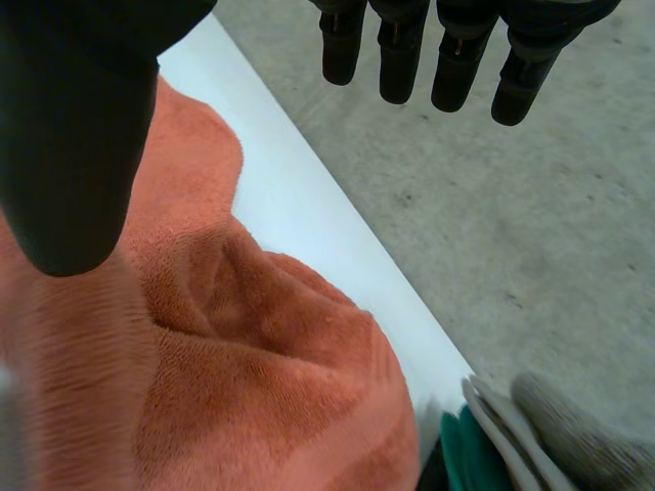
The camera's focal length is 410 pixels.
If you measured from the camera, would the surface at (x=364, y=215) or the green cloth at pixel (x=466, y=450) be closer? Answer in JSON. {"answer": "green cloth at pixel (x=466, y=450)"}
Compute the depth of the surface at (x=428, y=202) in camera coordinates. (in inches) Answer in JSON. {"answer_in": 23.5}
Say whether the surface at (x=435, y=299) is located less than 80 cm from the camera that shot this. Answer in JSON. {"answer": true}
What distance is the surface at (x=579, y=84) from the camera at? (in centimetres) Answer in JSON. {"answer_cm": 50.0}
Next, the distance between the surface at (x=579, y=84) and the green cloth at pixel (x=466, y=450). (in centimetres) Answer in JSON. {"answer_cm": 46.2}
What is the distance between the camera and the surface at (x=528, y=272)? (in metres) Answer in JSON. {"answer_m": 0.550}
